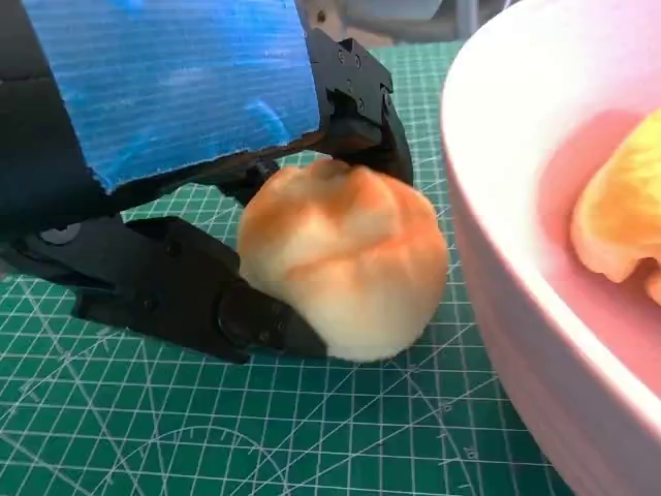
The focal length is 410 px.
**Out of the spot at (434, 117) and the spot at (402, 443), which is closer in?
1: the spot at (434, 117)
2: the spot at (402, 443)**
2

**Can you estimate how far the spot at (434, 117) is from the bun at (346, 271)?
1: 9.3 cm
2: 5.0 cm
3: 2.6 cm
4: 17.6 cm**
4

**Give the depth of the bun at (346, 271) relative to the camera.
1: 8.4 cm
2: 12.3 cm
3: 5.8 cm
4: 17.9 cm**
2

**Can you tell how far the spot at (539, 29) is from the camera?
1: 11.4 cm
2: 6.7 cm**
1

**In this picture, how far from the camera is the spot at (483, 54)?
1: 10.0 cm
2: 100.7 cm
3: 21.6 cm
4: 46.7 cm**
1

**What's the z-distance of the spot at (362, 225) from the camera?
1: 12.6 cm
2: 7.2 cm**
1

